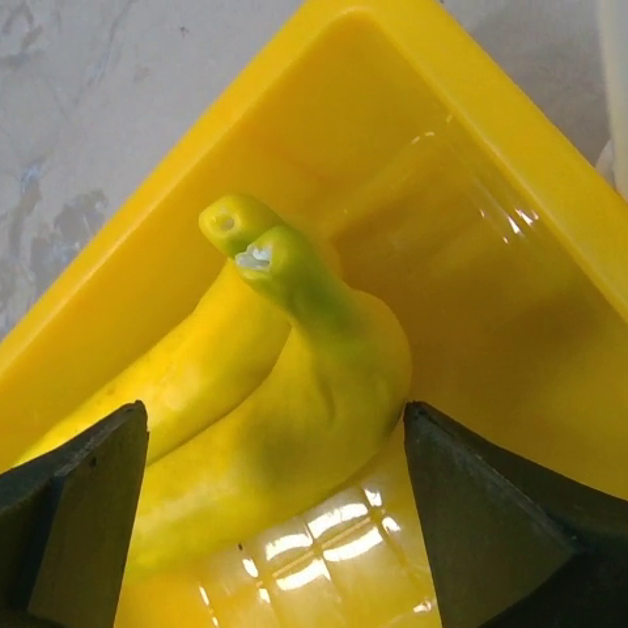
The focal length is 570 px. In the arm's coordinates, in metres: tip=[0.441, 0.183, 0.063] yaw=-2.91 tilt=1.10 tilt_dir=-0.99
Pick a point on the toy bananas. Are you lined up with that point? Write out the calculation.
Toy bananas: pixel (295, 380)
Where the gripper would land, going straight down: (275, 422)
Gap right in the image ≈ 0.011 m
Gap up in the image ≈ 0.010 m
Image right, in the arm's axes = (cos(yaw), sin(yaw)) = (cos(-2.91), sin(-2.91)) = (-0.973, -0.230)
Image up, in the arm's axes = (-sin(yaw), cos(yaw)) = (0.230, -0.973)
Move = gap right * image right + gap up * image up = 0.011 * (-0.973, -0.230) + 0.010 * (0.230, -0.973) = (-0.008, -0.012) m
New position = tip + move = (0.441, 0.183) + (-0.008, -0.012) = (0.433, 0.171) m
Distance to move = sqrt((-0.008)^2 + (-0.012)^2) = 0.014 m
Lined up (within 0.02 m)? 0.014 < 0.02, so yes
